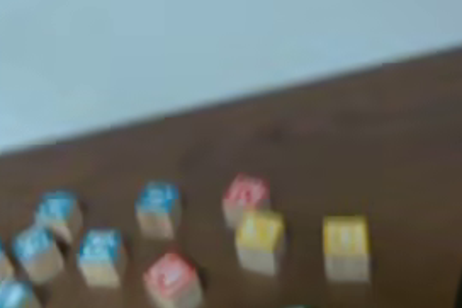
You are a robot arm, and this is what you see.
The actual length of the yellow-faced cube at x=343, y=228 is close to 5 centimetres.
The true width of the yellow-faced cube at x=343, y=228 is 3 centimetres.
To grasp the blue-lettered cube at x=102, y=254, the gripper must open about 4 centimetres.
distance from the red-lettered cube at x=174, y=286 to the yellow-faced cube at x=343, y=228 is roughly 13 centimetres
